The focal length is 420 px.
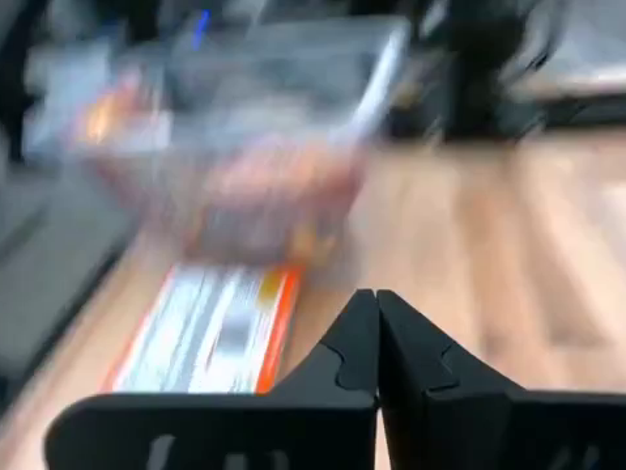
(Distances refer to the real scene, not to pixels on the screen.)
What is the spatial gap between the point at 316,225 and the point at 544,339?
7.10 inches

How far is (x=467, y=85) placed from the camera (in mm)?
473

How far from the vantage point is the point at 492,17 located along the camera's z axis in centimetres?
42.0

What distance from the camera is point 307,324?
1.135 ft

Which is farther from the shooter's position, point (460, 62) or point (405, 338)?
point (460, 62)

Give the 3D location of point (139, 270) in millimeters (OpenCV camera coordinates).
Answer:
(-175, 36, 438)

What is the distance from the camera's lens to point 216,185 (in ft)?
1.005

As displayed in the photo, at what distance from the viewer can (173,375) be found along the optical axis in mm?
316

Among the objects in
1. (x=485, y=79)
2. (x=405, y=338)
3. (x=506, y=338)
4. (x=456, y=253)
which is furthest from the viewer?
(x=485, y=79)

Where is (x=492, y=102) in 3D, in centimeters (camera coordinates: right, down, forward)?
(20.7, -15.2, 48.3)

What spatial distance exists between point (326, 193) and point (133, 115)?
0.746 feet

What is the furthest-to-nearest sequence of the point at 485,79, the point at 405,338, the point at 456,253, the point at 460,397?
the point at 485,79
the point at 456,253
the point at 405,338
the point at 460,397

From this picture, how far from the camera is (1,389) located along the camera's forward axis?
0.342m

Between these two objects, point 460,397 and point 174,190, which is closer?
point 460,397

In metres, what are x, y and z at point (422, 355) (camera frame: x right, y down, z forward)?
(0.018, 0.020, 0.070)

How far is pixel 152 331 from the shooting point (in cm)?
36.3

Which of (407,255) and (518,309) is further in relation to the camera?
(407,255)

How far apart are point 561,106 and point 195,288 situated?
1.579 ft

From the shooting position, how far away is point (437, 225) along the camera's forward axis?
422mm

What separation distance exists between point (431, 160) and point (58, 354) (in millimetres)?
444

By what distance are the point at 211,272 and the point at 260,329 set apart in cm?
8.9

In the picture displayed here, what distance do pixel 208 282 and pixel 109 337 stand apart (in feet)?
0.305

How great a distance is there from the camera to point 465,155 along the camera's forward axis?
0.529 meters
